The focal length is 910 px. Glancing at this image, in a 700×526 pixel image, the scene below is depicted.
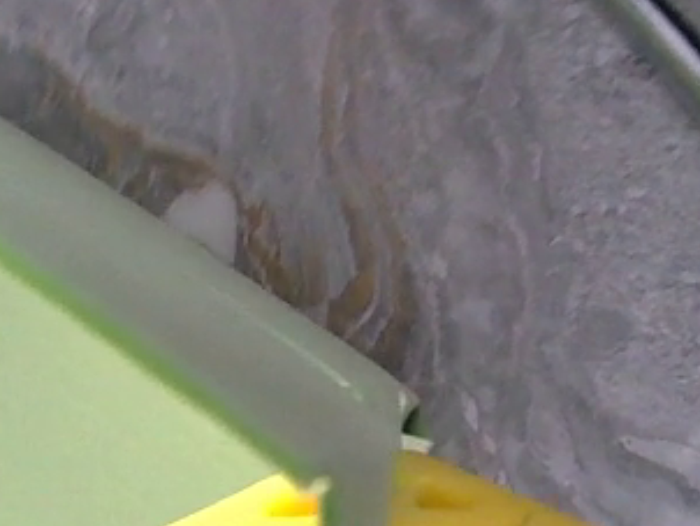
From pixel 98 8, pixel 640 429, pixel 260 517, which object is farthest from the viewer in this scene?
pixel 98 8

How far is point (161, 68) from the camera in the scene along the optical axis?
0.226m

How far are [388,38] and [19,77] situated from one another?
0.097 meters

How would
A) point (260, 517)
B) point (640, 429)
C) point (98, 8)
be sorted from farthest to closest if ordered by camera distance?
point (98, 8) > point (640, 429) > point (260, 517)

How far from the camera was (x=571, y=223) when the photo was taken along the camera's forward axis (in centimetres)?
21.0

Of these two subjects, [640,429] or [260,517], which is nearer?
[260,517]

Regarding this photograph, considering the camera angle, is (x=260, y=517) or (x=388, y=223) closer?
(x=260, y=517)

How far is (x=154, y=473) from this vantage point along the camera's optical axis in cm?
21.5

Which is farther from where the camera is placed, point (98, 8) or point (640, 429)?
point (98, 8)

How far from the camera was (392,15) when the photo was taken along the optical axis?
0.219 meters

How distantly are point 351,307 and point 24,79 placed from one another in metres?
0.104

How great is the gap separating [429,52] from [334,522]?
158 millimetres

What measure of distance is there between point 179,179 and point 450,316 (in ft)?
0.244

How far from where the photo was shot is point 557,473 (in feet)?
0.682

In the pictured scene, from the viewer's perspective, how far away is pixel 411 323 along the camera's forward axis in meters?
0.214

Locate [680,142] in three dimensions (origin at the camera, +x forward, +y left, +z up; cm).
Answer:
(20.7, -7.7, 2.8)

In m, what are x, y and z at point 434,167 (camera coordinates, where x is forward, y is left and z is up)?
(0.215, -0.020, 0.023)

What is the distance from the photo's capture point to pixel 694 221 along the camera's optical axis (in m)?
0.206

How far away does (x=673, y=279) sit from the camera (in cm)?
20.6

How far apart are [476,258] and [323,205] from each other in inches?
1.52

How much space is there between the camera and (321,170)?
0.219m

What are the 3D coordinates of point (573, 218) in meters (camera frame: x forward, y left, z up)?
(0.210, -0.052, 0.010)
